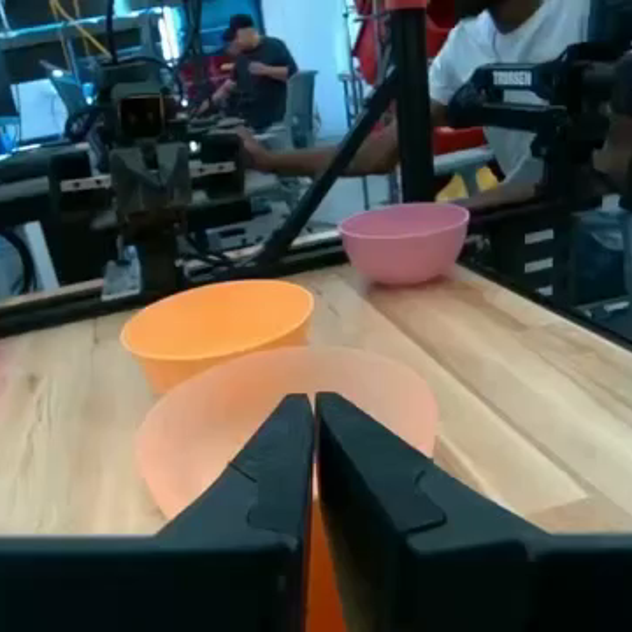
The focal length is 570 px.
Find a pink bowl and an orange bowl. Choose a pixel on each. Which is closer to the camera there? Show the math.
Pink bowl: at (420, 255), depth ≈ 62.5 cm
Orange bowl: at (225, 322), depth ≈ 55.9 cm
Compare the depths: 55.9 < 62.5
Closer to the camera: orange bowl
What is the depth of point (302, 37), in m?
4.059
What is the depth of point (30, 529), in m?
0.374
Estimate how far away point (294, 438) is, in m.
0.082
